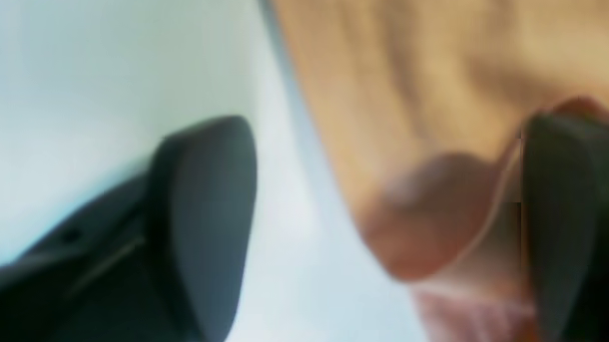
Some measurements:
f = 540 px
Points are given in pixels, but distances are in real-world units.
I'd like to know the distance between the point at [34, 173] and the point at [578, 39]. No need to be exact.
approx. 13 cm
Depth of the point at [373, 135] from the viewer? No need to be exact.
approx. 12 cm
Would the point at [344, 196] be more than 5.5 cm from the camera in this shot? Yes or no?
yes
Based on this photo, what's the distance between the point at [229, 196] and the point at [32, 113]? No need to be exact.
approx. 5 cm
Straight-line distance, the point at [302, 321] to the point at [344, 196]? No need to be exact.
approx. 3 cm
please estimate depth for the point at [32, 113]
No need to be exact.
approx. 12 cm
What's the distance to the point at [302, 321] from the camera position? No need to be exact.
approx. 12 cm
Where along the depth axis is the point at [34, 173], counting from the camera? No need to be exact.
approx. 12 cm
